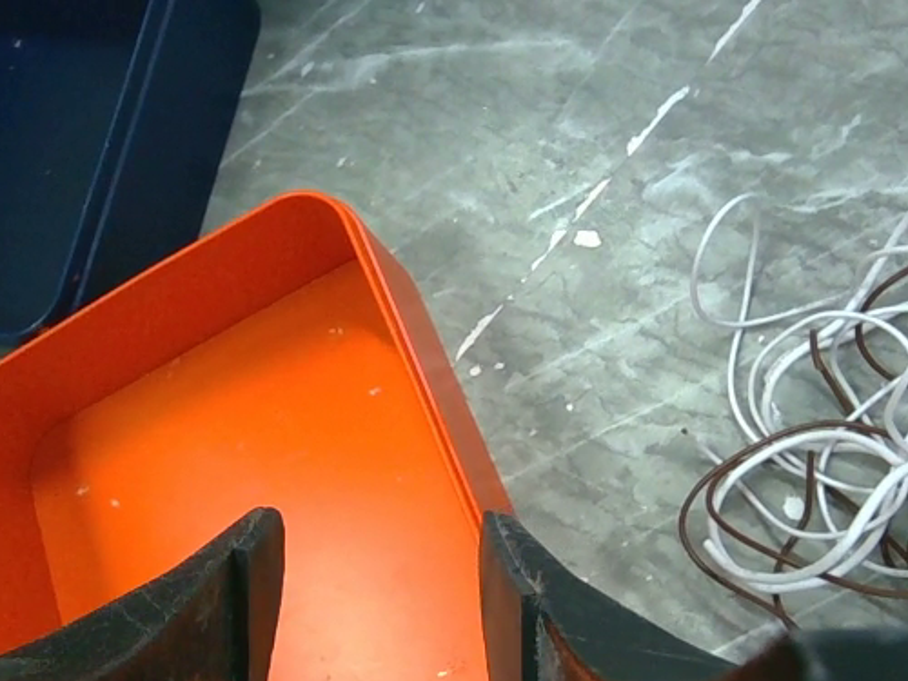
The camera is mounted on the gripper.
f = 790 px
[request] Quick check: is the orange tray at x=244, y=389 on the right side of the gripper? Return a boolean.
[reply] false
[request] In the camera image, which side of the dark blue tray at x=8, y=128 is the hand on: right or left?
[reply] right
[request] In the camera image, is the dark blue tray at x=8, y=128 up or down from the orange tray at x=244, y=389?
[reply] up
